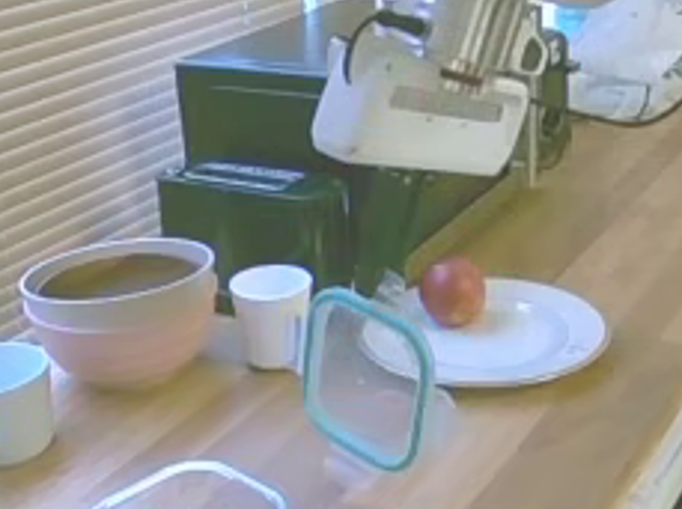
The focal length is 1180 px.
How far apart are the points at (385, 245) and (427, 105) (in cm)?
10.3
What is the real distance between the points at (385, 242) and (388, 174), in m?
0.050
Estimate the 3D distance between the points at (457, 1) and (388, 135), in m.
0.095
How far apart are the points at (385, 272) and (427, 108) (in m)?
0.122
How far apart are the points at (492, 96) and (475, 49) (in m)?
0.079
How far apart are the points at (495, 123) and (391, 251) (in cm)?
12.4
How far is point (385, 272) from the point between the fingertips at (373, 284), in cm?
1.9
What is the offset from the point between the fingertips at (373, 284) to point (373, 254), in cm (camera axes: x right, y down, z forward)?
-0.1, -2.0, -1.6
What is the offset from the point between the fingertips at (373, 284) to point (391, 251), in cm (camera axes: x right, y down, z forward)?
1.2, -2.2, -2.1
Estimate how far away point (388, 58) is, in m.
0.739
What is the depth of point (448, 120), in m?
0.814
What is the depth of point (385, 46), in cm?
74.2
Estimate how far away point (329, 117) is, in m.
0.750
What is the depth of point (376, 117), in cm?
75.4
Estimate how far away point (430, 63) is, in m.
0.773
